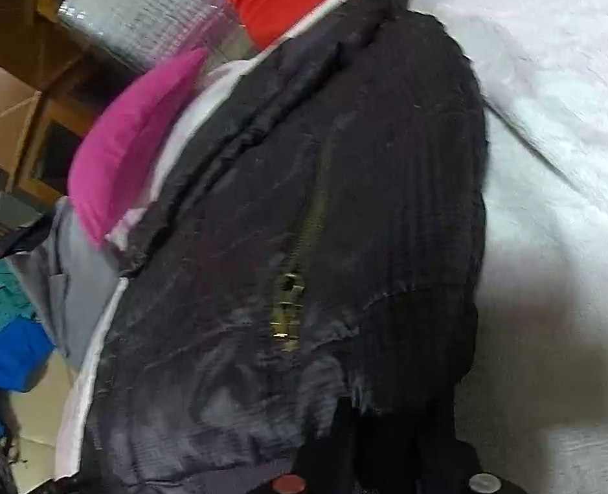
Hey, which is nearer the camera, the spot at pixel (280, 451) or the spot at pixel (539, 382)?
The spot at pixel (539, 382).
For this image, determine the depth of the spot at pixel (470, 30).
Around 21.5 centimetres.
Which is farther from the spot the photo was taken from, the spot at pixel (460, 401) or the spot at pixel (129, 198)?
The spot at pixel (129, 198).
